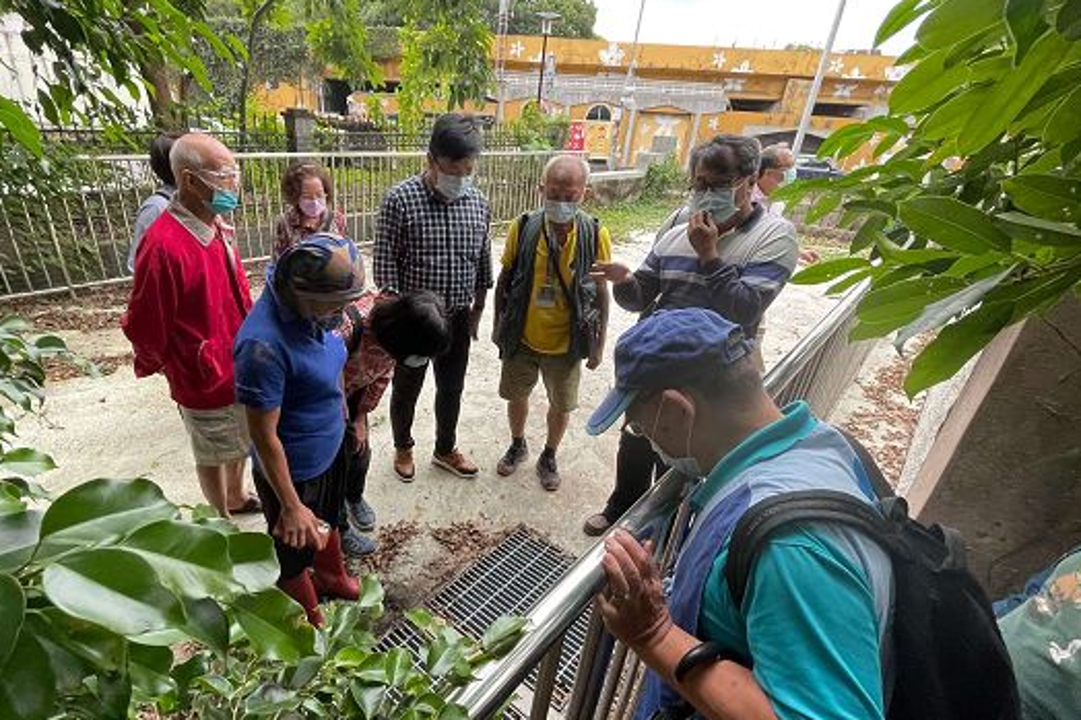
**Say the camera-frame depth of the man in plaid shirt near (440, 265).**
~345 centimetres

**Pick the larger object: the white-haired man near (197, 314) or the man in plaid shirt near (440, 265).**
the man in plaid shirt

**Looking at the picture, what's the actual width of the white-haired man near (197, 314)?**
~52 centimetres

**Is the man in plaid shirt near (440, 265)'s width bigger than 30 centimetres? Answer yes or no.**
yes

